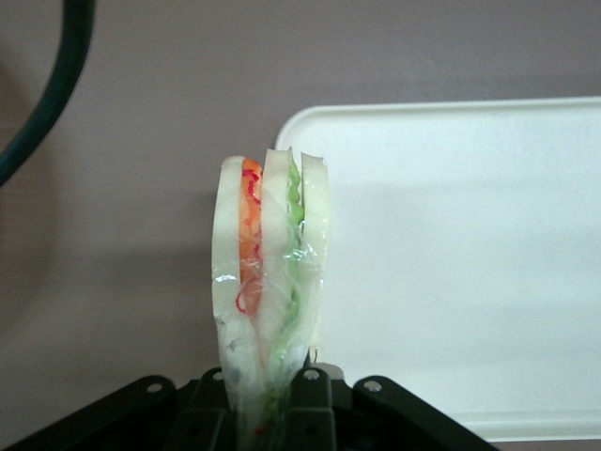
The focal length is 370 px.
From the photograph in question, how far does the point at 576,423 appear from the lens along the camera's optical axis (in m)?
0.30

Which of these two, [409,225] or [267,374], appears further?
[409,225]

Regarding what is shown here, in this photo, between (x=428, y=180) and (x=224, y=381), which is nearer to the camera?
(x=224, y=381)

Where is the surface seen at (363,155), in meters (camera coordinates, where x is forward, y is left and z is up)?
(0.272, -0.045, 0.056)

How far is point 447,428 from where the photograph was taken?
9.2 cm

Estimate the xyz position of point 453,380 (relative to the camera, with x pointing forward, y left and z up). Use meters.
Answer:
(0.297, -0.123, -0.123)

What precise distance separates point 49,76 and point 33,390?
250mm

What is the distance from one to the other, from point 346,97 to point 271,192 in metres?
0.14

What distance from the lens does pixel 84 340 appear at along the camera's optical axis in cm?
29.4

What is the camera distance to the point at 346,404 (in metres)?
0.11

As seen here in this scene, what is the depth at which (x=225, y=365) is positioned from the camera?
11.9 centimetres

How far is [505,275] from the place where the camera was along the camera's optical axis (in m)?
0.29

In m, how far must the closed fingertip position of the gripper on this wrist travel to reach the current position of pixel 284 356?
0.04

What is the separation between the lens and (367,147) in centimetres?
27.2

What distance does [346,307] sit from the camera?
287mm

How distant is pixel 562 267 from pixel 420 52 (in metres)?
0.20

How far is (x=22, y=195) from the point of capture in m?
0.28

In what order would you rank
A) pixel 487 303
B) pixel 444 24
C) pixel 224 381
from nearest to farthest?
pixel 224 381
pixel 444 24
pixel 487 303

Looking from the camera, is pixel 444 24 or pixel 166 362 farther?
pixel 166 362

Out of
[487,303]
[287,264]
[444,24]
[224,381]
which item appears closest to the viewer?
[224,381]

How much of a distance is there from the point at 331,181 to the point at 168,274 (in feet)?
0.48

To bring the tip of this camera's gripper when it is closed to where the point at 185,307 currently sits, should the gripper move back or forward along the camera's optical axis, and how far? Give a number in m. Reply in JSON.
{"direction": "forward", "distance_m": 0.127}

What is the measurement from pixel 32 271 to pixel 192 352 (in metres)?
0.14

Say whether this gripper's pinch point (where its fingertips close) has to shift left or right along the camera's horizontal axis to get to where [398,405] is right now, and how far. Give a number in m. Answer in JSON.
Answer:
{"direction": "right", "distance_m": 0.039}

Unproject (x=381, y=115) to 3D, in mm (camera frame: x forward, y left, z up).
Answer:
(268, -58, 85)

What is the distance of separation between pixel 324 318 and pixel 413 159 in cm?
14.1

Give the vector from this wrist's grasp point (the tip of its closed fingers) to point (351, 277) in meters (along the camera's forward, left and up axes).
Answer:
(0.121, -0.050, 0.016)
